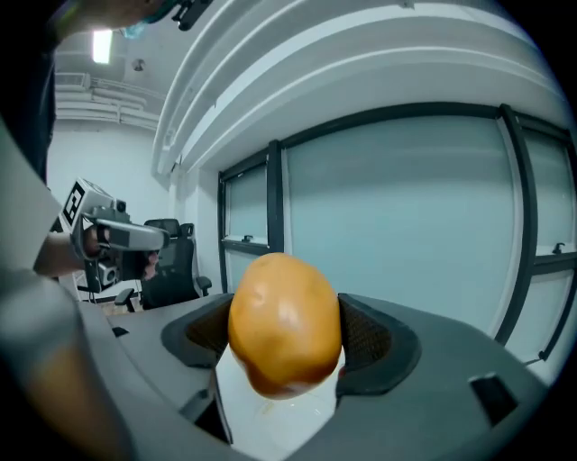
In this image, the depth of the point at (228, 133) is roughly 98.5 cm.
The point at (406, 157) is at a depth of 58.0 cm.
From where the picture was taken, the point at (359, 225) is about 77.8 cm away.
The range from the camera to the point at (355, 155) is 75.5 cm.
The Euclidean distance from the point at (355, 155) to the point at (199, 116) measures 121.3 cm.
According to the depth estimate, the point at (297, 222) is 104.6 cm from the camera.
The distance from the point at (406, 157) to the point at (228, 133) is 131.8 cm.
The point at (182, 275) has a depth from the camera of 96.4 cm.
